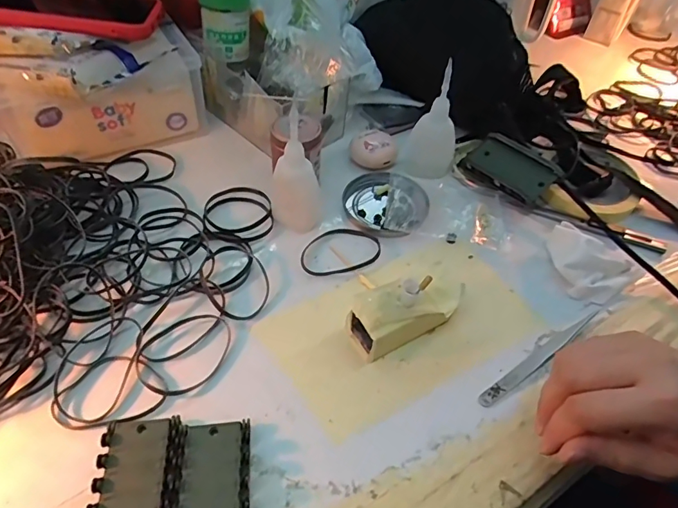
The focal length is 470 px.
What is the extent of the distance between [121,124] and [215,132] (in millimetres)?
97

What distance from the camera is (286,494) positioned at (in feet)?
0.93

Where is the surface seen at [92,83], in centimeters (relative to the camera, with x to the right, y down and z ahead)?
(-18.8, -13.0, 36.2)

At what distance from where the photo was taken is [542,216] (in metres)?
0.45

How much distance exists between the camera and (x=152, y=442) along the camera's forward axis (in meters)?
0.29

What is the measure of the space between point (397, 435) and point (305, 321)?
0.11 meters

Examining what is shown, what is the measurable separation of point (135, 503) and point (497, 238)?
0.34 metres

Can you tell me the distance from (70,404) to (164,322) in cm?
7.8

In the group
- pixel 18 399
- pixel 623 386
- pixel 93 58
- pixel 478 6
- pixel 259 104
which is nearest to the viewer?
pixel 623 386

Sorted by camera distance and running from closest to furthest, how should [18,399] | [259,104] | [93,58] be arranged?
[18,399] < [93,58] < [259,104]

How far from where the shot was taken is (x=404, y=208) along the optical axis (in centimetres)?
44.5

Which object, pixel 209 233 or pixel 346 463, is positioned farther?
pixel 209 233

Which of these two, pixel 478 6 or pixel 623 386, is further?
pixel 478 6

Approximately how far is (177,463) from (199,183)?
272 millimetres

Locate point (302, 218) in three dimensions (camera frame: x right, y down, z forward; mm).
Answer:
(-31, -30, 406)

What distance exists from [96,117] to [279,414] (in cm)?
32.1

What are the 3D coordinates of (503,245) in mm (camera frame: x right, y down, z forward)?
(146, -8, 419)

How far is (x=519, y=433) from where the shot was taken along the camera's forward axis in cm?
31.3

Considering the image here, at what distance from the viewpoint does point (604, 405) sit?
27.0 cm

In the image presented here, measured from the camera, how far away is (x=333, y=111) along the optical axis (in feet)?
1.64

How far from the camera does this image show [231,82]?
47.7cm

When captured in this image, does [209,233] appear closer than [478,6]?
Yes

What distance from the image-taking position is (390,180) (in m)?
0.47
